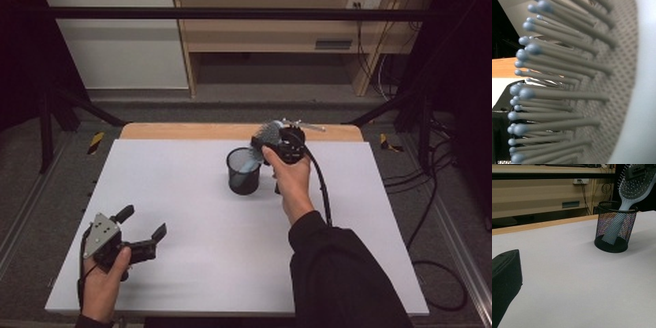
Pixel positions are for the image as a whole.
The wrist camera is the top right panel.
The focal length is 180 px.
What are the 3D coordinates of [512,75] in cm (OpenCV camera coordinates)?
(-15.5, -1.7, 43.4)

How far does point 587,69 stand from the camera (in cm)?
6.6

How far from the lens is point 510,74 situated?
44.1cm

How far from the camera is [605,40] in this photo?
60 millimetres

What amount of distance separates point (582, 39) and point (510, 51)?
4.862 ft

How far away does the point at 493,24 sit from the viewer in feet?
4.217

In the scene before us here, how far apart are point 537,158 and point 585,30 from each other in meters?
0.052

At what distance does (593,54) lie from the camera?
0.213ft

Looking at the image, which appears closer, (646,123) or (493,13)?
(646,123)

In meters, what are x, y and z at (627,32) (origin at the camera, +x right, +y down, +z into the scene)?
(0.016, -0.015, 0.056)

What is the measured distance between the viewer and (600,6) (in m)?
0.065

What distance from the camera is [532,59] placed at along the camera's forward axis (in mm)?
64

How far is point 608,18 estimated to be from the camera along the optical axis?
0.060 m

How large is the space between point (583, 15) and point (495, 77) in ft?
1.448

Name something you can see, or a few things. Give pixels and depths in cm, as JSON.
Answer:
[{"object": "bristles", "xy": [560, 95], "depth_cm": 6.2}]

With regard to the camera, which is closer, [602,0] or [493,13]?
[602,0]

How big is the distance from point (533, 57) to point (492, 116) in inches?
1.75

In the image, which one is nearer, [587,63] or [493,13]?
[587,63]
